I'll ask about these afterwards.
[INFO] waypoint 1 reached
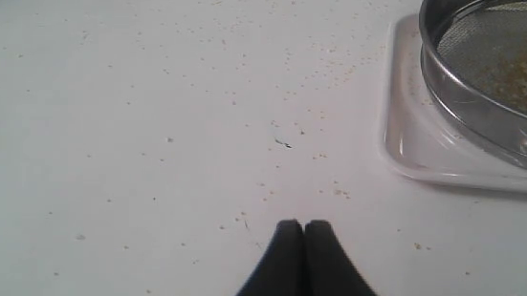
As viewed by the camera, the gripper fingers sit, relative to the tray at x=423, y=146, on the left.
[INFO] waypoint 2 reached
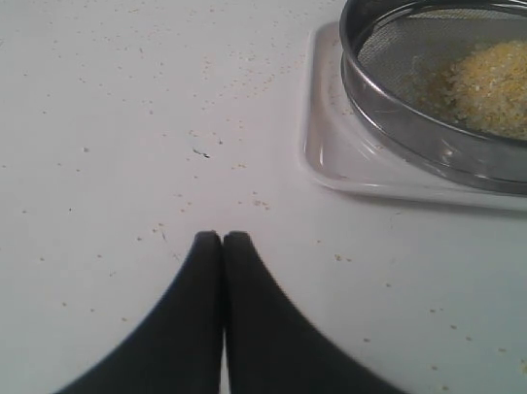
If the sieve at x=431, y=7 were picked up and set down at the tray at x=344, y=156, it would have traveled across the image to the left.
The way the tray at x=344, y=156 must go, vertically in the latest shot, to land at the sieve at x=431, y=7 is up.
